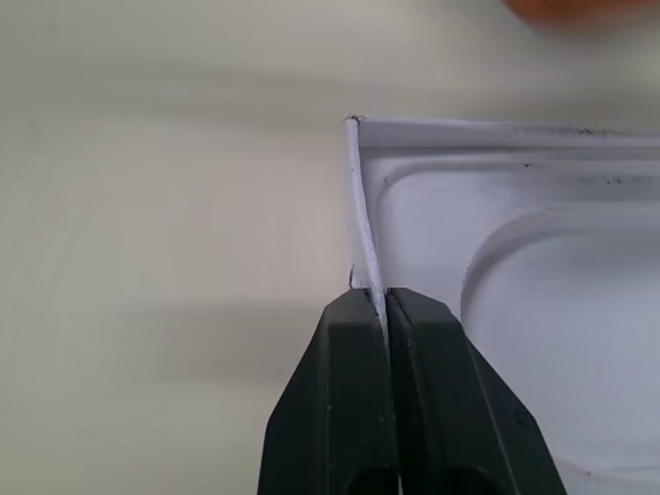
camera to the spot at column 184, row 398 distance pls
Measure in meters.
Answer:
Depth: 0.102 meters.
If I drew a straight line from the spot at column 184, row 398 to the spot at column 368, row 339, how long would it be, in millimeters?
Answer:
Straight line: 48 millimeters.
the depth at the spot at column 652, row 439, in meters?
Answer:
It's roughly 0.100 meters from the lens.
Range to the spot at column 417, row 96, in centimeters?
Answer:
About 13.4 centimeters from the camera.
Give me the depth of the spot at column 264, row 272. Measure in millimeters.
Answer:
Looks like 115 millimeters.
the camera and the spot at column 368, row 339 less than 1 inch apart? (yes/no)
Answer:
No
